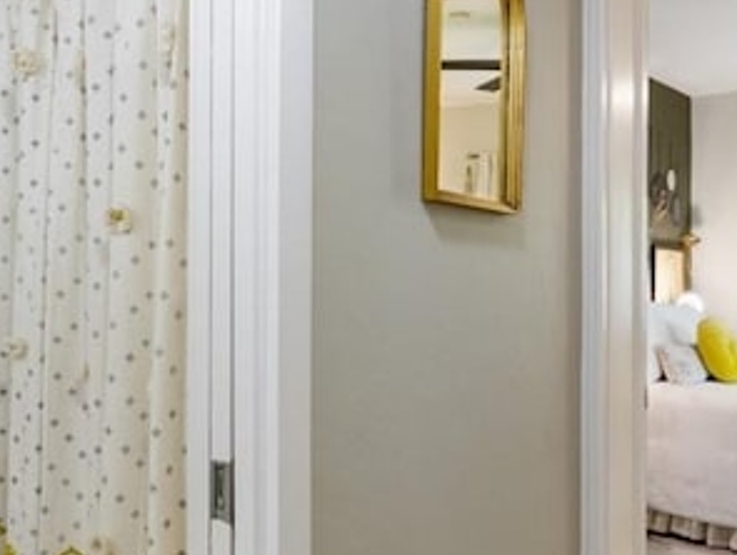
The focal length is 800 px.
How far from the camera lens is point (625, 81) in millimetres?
2177

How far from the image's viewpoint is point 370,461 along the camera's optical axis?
126cm

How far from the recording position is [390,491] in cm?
131

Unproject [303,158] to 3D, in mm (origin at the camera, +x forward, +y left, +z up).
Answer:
(1101, 93, 164)

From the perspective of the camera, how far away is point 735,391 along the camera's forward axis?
411 cm

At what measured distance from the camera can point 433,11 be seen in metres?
1.39

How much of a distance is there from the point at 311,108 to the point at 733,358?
3.96 metres

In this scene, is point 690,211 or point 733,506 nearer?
point 733,506

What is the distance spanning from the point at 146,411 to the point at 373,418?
49cm

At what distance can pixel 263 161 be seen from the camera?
1.06 m

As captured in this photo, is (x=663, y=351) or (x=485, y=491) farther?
(x=663, y=351)

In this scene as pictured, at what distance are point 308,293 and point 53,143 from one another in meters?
0.87

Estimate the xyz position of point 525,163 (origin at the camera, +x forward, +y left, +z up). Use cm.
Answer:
(176, -33, 24)

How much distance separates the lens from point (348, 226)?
1209mm

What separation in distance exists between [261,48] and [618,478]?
157cm

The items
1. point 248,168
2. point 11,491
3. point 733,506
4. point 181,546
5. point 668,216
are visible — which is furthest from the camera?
point 668,216

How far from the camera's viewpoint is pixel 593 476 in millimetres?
2071

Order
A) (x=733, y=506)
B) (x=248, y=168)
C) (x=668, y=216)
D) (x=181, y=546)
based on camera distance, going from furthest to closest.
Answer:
(x=668, y=216), (x=733, y=506), (x=181, y=546), (x=248, y=168)

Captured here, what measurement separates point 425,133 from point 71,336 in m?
0.85

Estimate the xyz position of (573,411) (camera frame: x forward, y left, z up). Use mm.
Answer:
(2033, -495, -328)

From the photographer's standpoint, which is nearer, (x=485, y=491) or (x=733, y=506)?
(x=485, y=491)

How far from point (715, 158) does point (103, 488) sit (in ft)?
19.1

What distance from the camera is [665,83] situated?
19.3ft
